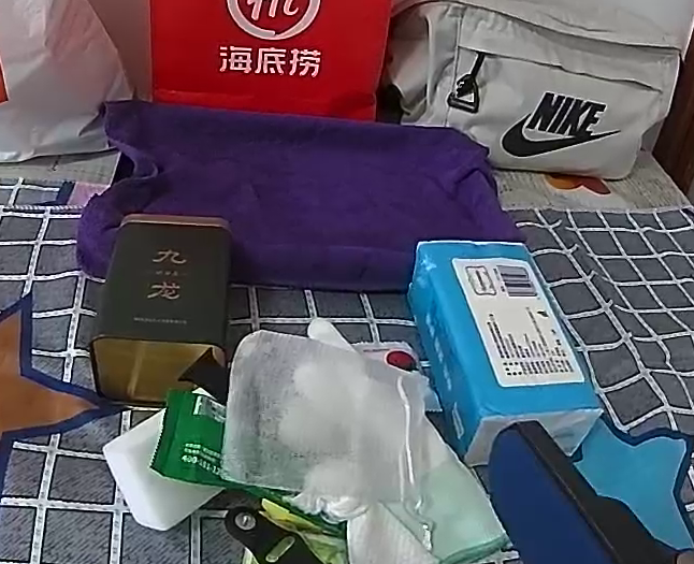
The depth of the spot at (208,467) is 315mm.
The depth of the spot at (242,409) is 336mm.
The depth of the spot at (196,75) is 605mm.
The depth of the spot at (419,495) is 346mm.
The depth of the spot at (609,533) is 84mm.
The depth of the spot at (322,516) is 336mm.
